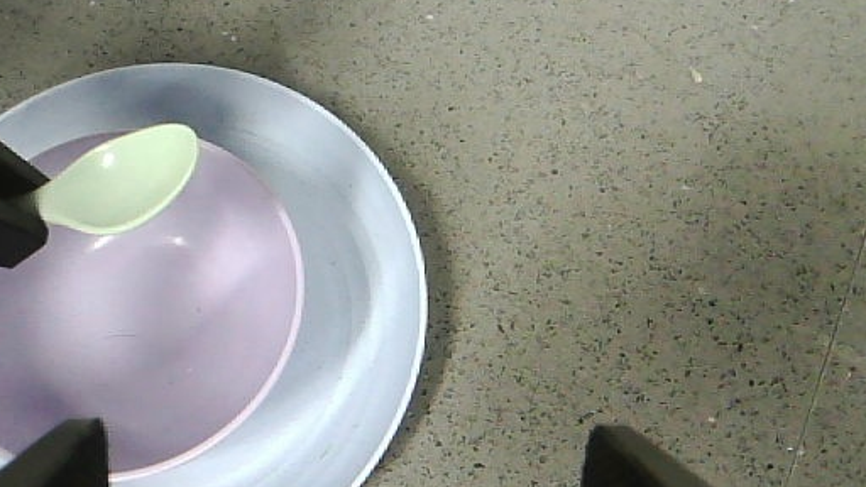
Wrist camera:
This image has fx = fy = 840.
range to the spoon from gripper tips: 17.2 cm
the bowl at (154, 330) forward distance from tips along the tool axis: 21.6 cm
lateral correction for the bowl at (154, 330): Left by 7.9 cm
